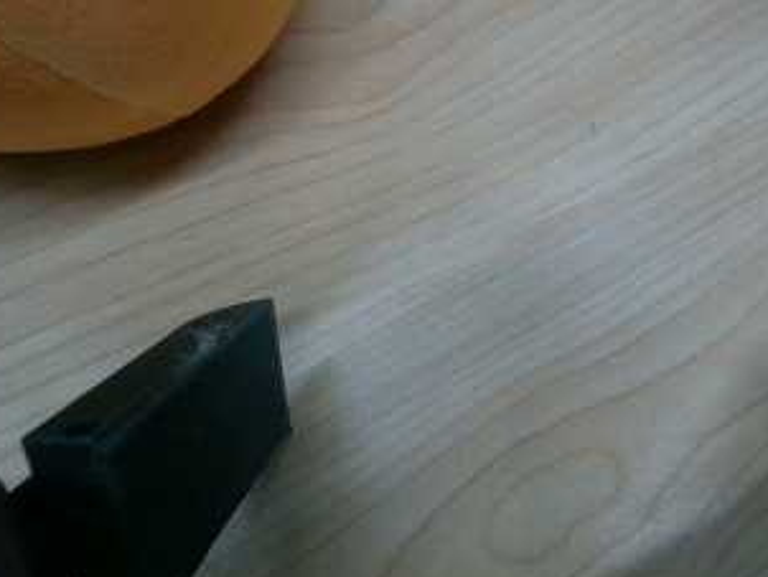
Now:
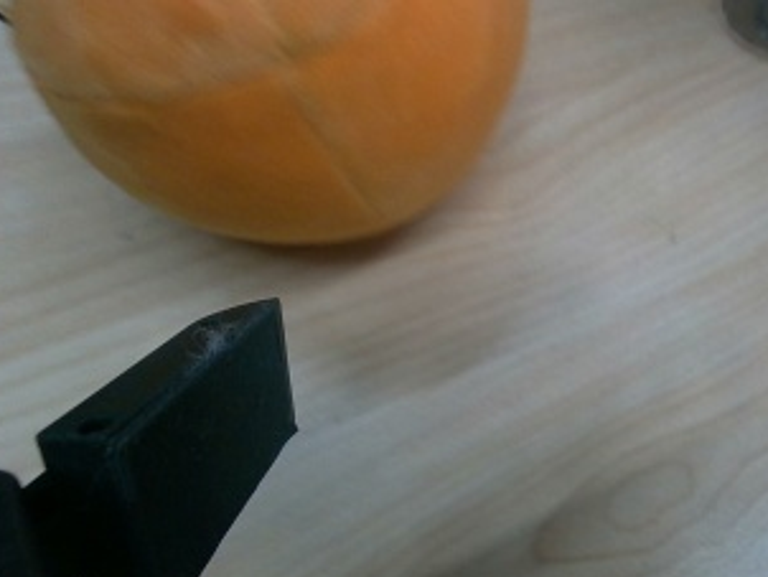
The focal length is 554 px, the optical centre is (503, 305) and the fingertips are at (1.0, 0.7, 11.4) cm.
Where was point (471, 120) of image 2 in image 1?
out of view
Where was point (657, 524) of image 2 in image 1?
[569, 548]
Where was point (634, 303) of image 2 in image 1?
[535, 219]
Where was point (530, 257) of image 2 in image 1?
[387, 166]
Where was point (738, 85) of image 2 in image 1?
out of view
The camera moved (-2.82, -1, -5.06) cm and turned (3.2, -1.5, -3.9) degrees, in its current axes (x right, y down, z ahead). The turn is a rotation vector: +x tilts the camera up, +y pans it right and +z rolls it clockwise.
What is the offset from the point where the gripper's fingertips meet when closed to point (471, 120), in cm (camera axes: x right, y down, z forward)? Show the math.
Match in image 1: out of view, so can't triangulate
Estimated depth ≈ 12.8 cm
Right of the camera = (x − centre x) × depth / focal length = (471 − 503) × 12.8 / 554 = -0.7 cm
Down from the camera = (y − centre y) × depth / focal length = (120 − 305) × 12.8 / 554 = -4.3 cm
Offset = (right, down, depth) − fingertips = (-0.7, -4.3, 12.8) − (1.0, 0.7, 11.4) = (-1.7, -5.0, 1.4) cm
Is that point where the fingertips would close? no
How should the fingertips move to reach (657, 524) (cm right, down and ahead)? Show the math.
Match in image 1: (569, 548)
Lens distortion: small
Corrected for the turn = (569, 548) rotated by (-3.2, 1.5, 3.9) degrees = (567, 591)
Parallax in x = 567 − 657 = -90 px
Pixels from centre = 567 − 503 = 64 px
Depth = (focal length × move right − pixels from centre × move ahead) / parallax = (554 × (-2.82) − 64 × (-5.06)) / (-90) = (-1562.28 − (-323.84)) / (-90) = -1238.44 / (-90) = 13.8 cm
Right of the camera = (x − centre x) × depth / focal length = (657 − 503) × 13.8 / 554 = 3.8 cm
Down from the camera = (y − centre y) × depth / focal length = (524 − 305) × 13.8 / 554 = 5.5 cm
Offset = (right, down, depth) − fingertips = (3.8, 5.5, 13.8) − (1.0, 0.7, 11.4) = (2.8, 4.8, 2.4) cm
Is that point where the fingertips would close? no
